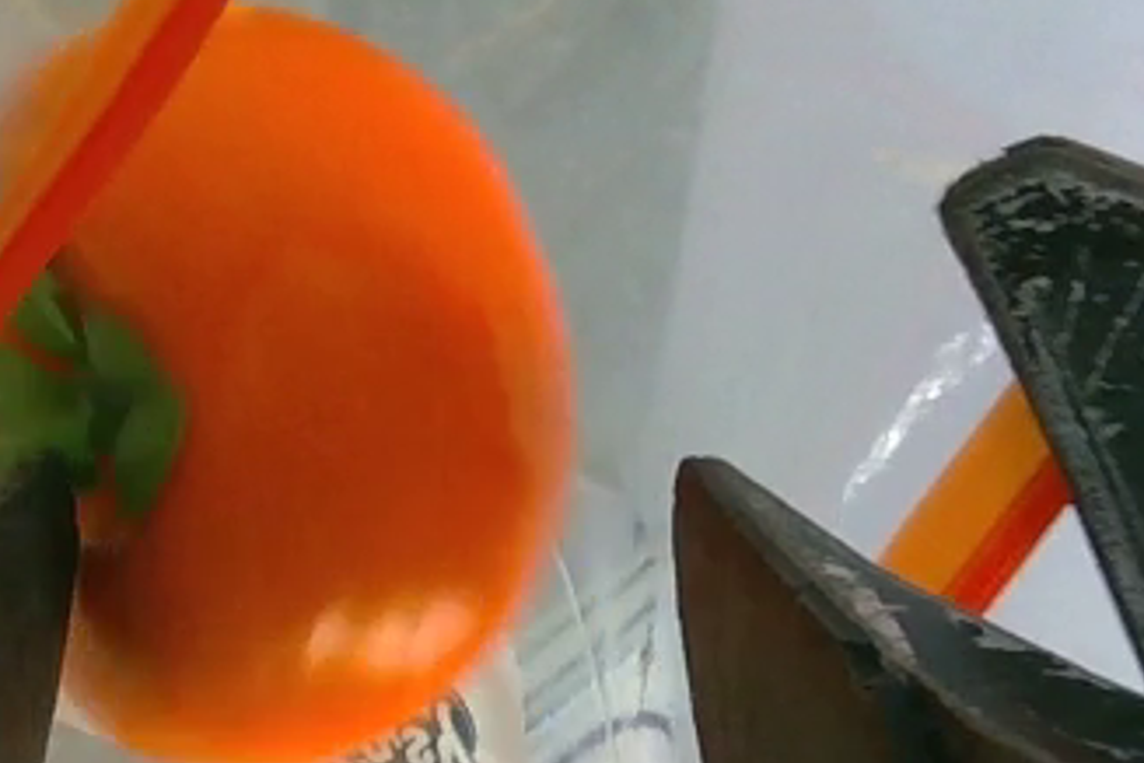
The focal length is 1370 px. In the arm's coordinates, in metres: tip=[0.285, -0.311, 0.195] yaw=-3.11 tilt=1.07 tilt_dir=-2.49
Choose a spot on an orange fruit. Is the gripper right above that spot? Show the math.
Orange fruit: at (309, 278)
Going straight down, the gripper lands at: (367, 488)
Offset right in the picture ≈ -0.008 m
Offset up in the picture ≈ 0.026 m
Picture right, in the arm's axes = (cos(yaw), sin(yaw)) = (cos(-3.11), sin(-3.11)) = (-1.000, -0.032)
Picture up, in the arm's axes = (-sin(yaw), cos(yaw)) = (0.032, -1.000)
Move = offset right × picture right + offset up × picture up = -0.008 × (-1.000, -0.032) + 0.026 × (0.032, -1.000) = (0.009, -0.026) m
Target = tip + move = (0.285, -0.311) + (0.009, -0.026) = (0.294, -0.337) m
Length of the move = √(0.009² + (-0.026)²) = 0.028 m
Lined up (within 0.02 m)? 0.028 ≥ 0.02, so no
